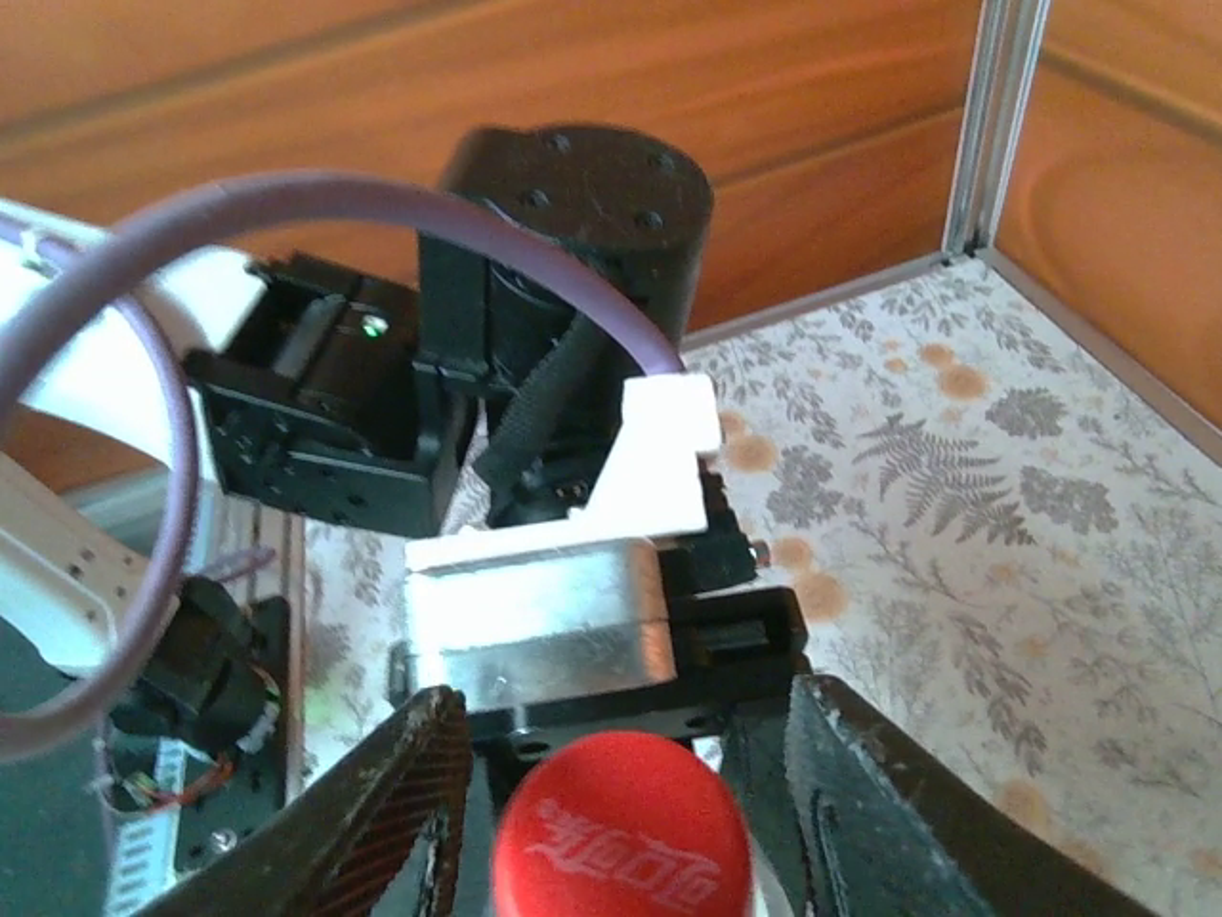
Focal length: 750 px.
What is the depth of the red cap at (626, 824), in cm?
8.6
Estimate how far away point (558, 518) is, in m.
0.210
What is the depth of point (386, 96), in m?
0.567
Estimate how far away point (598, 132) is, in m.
0.192
